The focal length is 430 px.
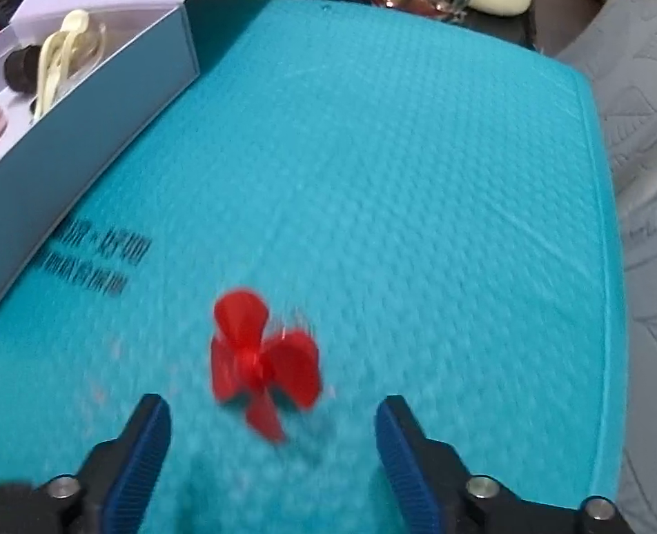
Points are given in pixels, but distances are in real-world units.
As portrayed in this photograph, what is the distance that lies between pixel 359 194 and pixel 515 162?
9.0cm

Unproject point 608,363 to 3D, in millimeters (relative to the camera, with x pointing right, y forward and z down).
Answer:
(120, 149, 38)

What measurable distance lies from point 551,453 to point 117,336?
18.1cm

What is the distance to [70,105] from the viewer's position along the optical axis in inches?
6.99

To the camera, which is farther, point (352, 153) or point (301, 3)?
point (301, 3)

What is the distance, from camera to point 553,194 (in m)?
0.197

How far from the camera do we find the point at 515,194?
0.199 m

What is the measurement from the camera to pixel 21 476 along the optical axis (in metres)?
0.124

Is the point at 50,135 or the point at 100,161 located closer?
the point at 50,135

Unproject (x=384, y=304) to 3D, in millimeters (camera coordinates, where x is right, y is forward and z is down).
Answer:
(23, 170, 15)

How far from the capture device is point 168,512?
0.125m

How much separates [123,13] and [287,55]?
125 millimetres

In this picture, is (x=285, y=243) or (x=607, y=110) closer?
(x=285, y=243)

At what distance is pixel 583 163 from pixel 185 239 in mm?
220

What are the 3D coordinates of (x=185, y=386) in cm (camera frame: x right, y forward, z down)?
(-5.4, 15.1, 4.6)

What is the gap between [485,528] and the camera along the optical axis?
6.5cm

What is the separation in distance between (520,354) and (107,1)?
1.120ft

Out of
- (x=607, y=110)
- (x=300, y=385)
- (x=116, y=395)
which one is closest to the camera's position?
(x=300, y=385)

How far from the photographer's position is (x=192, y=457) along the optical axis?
0.137m

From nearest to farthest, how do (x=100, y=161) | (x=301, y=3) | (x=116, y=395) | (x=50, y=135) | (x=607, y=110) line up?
1. (x=116, y=395)
2. (x=50, y=135)
3. (x=100, y=161)
4. (x=301, y=3)
5. (x=607, y=110)

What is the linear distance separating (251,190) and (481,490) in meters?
0.170

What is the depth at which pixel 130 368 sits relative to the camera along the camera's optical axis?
15.5 cm

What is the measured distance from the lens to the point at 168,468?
0.438ft
